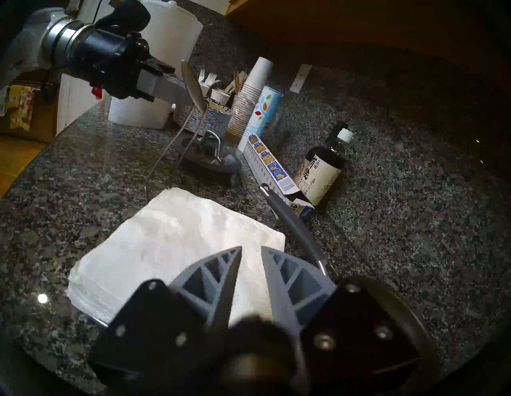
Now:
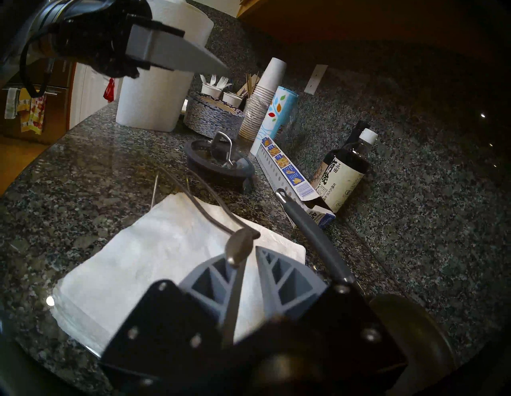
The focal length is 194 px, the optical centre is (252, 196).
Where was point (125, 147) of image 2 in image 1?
[119, 145]
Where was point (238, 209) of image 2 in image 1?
[226, 202]
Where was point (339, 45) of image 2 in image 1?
[324, 46]
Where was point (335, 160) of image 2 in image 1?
[315, 158]
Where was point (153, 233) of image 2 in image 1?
[153, 222]
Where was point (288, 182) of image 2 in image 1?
[272, 177]
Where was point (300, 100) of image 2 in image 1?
[285, 99]
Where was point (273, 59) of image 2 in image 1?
[260, 59]
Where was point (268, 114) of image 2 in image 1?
[255, 112]
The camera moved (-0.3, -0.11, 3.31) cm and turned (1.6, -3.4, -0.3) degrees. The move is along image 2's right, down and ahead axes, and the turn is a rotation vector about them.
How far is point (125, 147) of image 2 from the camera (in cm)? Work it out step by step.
In image 1: (119, 145)
Lens distortion: too large to triangulate
Estimated depth ~ 34.3 cm
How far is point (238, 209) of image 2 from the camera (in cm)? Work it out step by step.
In image 1: (226, 202)
Lens distortion: small
Corrected for the turn = (226, 202) rotated by (-1.6, 3.4, 0.3) degrees = (238, 207)
Parallax in y = 207 - 209 = -2 px, too small to triangulate
Estimated depth ~ 32.9 cm
